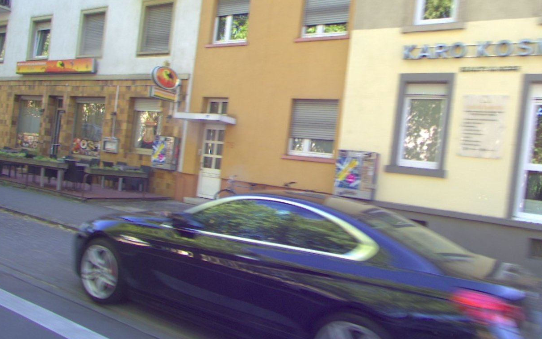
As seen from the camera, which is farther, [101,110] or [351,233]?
[101,110]

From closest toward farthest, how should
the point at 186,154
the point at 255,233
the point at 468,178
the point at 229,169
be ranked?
the point at 255,233
the point at 468,178
the point at 229,169
the point at 186,154

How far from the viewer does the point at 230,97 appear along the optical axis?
1325 cm

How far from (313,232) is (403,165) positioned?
17.3ft

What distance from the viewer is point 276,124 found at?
12.3m

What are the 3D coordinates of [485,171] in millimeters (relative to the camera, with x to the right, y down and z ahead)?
(4242, 36, 8558)

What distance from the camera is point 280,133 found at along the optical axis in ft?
39.9

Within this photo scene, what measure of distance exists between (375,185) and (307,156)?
2701 mm

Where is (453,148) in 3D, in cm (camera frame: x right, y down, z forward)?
(375, -41, 890)

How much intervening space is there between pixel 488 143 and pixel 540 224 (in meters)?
1.74

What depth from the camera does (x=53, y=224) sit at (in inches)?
345

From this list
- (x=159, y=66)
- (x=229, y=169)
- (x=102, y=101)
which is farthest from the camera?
(x=102, y=101)

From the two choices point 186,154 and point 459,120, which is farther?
point 186,154

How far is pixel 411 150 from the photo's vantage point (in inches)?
377

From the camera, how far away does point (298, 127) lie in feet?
39.5

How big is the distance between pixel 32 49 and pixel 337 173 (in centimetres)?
1631

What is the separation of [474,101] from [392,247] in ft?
22.2

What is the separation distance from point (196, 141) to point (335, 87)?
4.86 meters

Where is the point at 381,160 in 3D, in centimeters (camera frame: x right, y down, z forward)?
(246, -20, 976)

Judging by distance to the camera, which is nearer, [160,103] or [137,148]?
[160,103]

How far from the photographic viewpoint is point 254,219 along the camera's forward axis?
16.8ft

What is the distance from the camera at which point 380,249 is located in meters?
3.16

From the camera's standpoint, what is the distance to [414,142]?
9.64m
